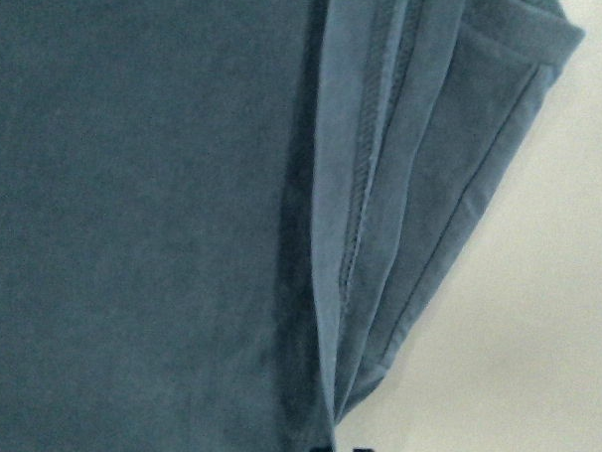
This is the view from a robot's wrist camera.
lens-to-pixel <325, 91> distance: 15.5 centimetres
estimated depth of pixel <390, 240>: 16.8 centimetres
distance between pixel <194, 49> and pixel <369, 284>: 10.0 centimetres
pixel <369, 284> depth value: 16.8 centimetres
lens-to-pixel <134, 160> distance: 14.6 centimetres
estimated depth of pixel <142, 373>: 15.3 centimetres
pixel <325, 91> → pixel <390, 240> length: 5.8 centimetres
